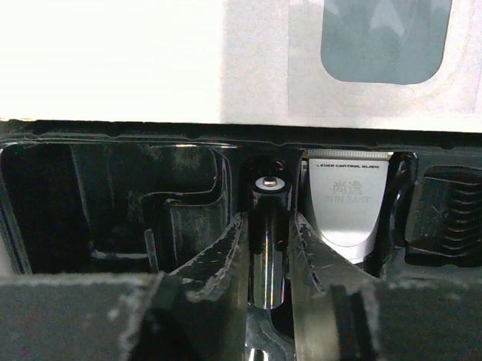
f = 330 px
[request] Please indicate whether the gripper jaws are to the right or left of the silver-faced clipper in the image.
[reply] left
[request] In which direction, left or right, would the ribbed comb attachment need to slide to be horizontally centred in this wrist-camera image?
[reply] left
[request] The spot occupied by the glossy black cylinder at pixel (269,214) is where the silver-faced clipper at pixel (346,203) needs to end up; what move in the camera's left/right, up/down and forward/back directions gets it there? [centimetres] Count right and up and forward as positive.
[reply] [-3.7, -0.3, -2.2]
